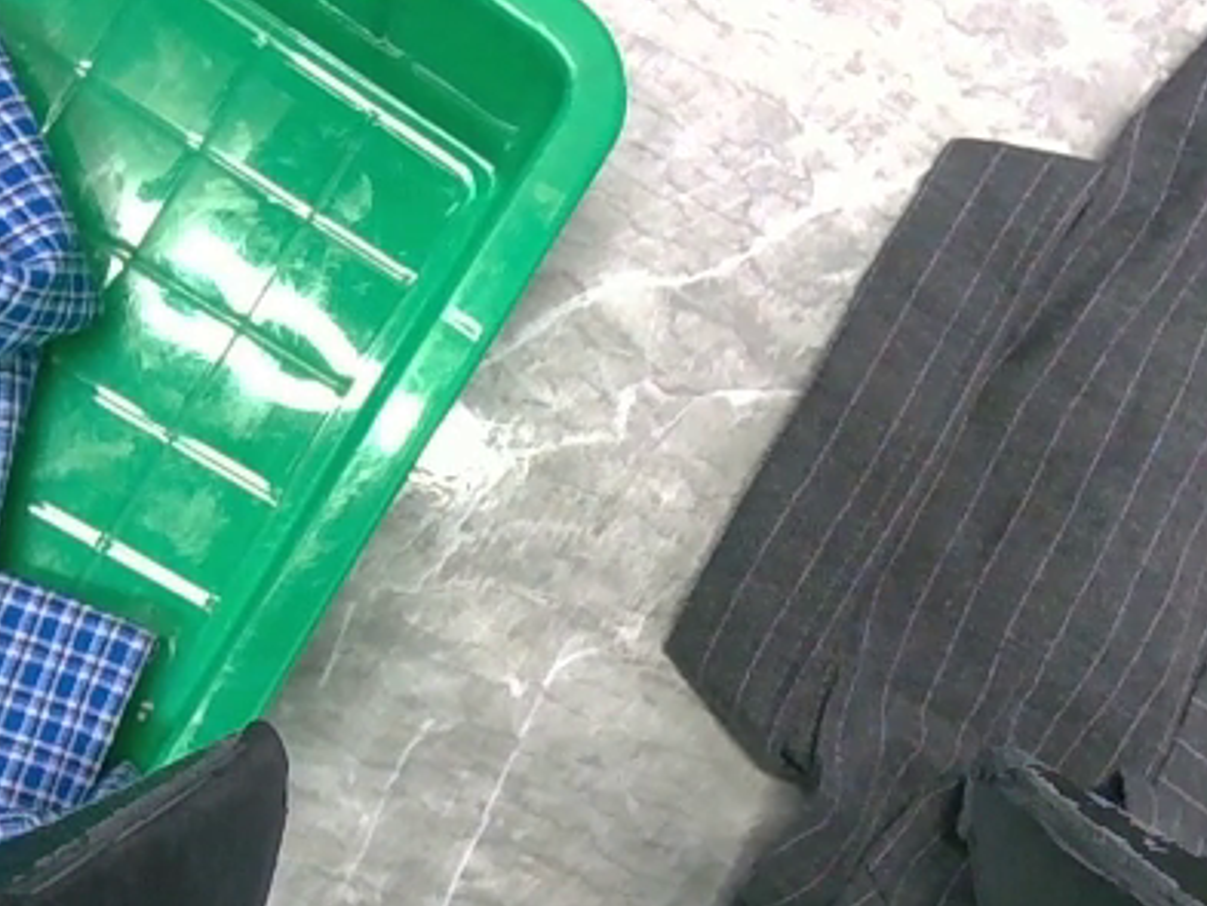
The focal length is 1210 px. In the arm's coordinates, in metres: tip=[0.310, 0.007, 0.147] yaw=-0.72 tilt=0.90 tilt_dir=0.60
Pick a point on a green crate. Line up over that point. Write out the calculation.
Green crate: at (330, 118)
Going straight down, the gripper lands at: (477, 689)
Offset right in the picture ≈ -0.034 m
Offset up in the picture ≈ 0.126 m
Picture right, in the arm's axes = (cos(yaw), sin(yaw)) = (cos(-0.72), sin(-0.72)) = (0.752, -0.659)
Picture up, in the arm's axes = (-sin(yaw), cos(yaw)) = (0.659, 0.752)
Move = offset right × picture right + offset up × picture up = -0.034 × (0.752, -0.659) + 0.126 × (0.659, 0.752) = (0.057, 0.117) m
Target = tip + move = (0.310, 0.007) + (0.057, 0.117) = (0.367, 0.124) m
Length of the move = √(0.057² + 0.117²) = 0.130 m
Already lined up (within 0.02 m)? 0.130 ≥ 0.02, so no
